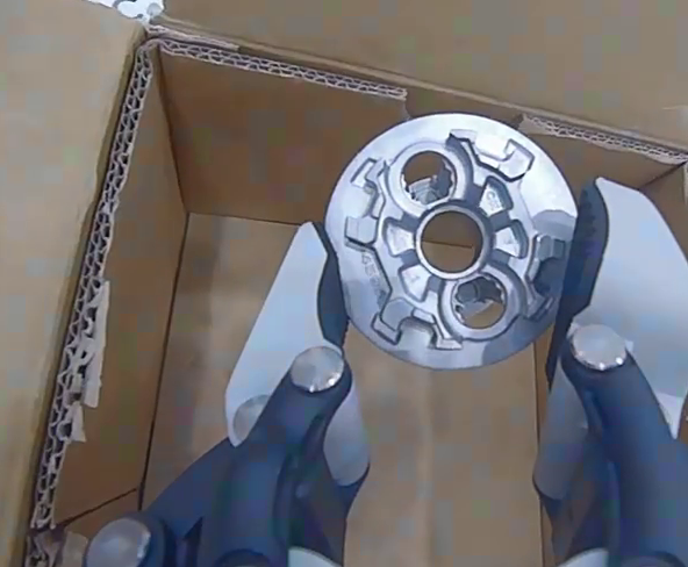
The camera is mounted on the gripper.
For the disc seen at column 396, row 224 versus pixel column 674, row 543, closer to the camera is pixel column 674, row 543.
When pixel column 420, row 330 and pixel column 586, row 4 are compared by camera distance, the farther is pixel column 586, row 4.
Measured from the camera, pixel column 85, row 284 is 18 cm away.
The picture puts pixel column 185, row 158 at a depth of 28 cm.
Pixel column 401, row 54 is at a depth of 20 cm.
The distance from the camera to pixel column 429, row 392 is 34 cm.
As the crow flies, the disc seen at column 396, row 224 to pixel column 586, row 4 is 13 cm.
